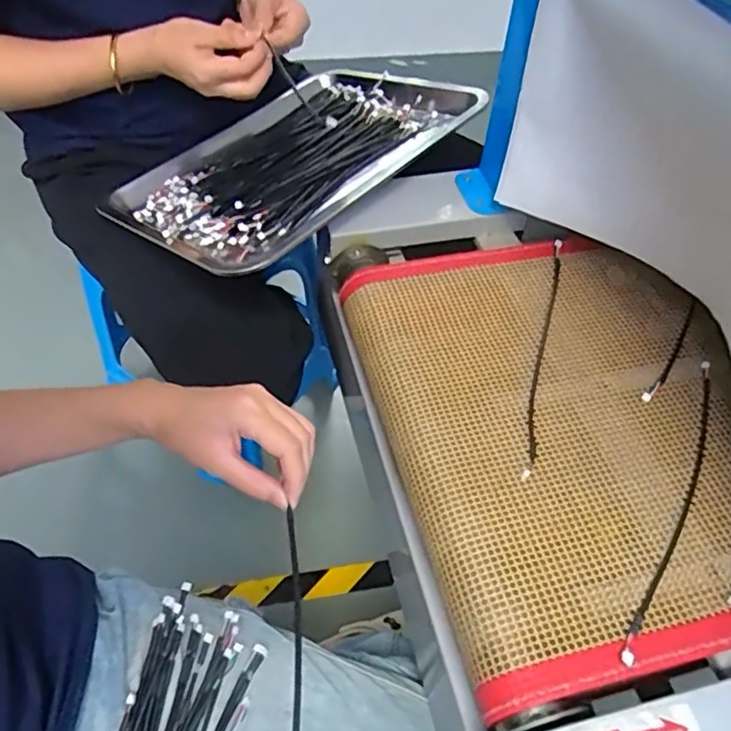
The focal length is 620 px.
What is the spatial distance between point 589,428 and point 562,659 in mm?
189

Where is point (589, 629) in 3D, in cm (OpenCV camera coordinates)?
(14.4, 17.0, 40.0)

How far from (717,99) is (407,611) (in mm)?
809

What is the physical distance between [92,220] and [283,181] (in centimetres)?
23.1

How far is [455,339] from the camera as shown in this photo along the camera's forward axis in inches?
22.12

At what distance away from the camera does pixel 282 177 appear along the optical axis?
0.68 meters

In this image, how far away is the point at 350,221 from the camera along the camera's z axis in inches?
24.64

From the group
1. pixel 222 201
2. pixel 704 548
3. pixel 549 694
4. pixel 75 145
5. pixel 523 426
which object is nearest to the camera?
pixel 549 694

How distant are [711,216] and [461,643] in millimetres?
325

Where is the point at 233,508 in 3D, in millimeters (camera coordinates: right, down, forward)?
(-242, 260, 1121)

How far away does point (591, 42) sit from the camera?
0.50 m

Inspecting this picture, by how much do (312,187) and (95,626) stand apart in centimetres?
46.1

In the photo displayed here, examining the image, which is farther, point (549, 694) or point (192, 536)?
point (192, 536)

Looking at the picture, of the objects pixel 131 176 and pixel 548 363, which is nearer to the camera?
pixel 548 363

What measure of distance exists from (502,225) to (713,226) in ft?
0.90

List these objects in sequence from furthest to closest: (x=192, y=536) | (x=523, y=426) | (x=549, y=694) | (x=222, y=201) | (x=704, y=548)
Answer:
(x=192, y=536)
(x=222, y=201)
(x=523, y=426)
(x=704, y=548)
(x=549, y=694)

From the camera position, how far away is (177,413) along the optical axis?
40.2 centimetres

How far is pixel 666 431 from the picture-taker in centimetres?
49.8

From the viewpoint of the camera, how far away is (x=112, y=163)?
0.71m

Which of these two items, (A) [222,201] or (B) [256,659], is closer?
(B) [256,659]

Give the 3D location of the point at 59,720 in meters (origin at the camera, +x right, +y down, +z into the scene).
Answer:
(-0.190, 0.220, 0.379)

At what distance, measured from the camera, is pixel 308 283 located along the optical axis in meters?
1.07

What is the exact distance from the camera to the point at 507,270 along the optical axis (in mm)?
616
